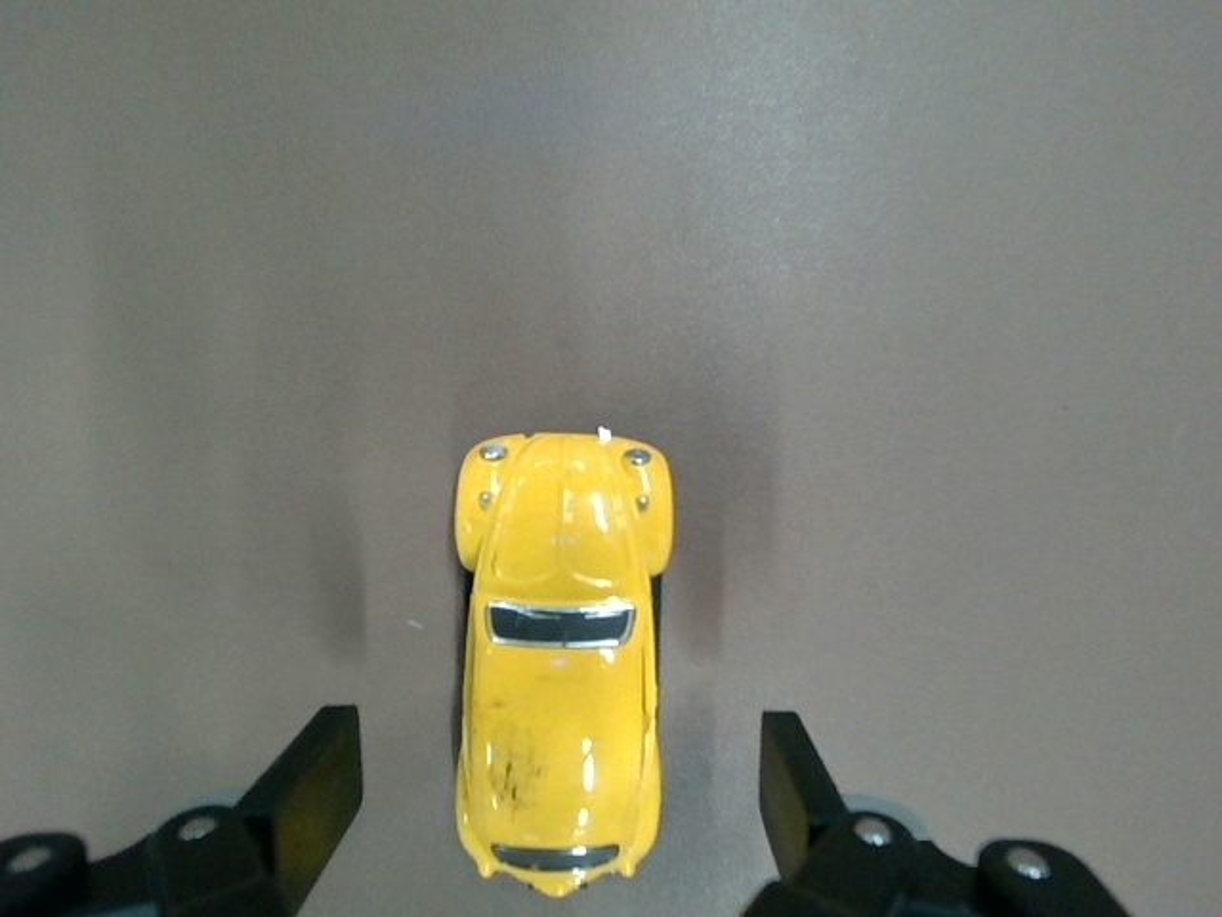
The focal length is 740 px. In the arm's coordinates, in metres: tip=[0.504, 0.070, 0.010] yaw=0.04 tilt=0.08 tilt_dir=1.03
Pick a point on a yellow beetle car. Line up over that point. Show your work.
Yellow beetle car: pixel (562, 514)
Spot straight below the gripper: (567, 730)
Error right in the image ≈ 0.000 m
Error up in the image ≈ 0.049 m
Image right, in the arm's axes = (cos(yaw), sin(yaw)) = (cos(0.04), sin(0.04)) = (0.999, 0.040)
Image up, in the arm's axes = (-sin(yaw), cos(yaw)) = (-0.040, 0.999)
Move = error right * image right + error up * image up = 0.000 * (0.999, 0.040) + 0.049 * (-0.040, 0.999) = (-0.002, 0.049) m
New position = tip + move = (0.504, 0.070) + (-0.002, 0.049) = (0.502, 0.119) m
Length of the move = sqrt((-0.002)^2 + 0.049^2) = 0.049 m
Lined up before the move (within 0.02 m)? 0.049 >= 0.02, so no
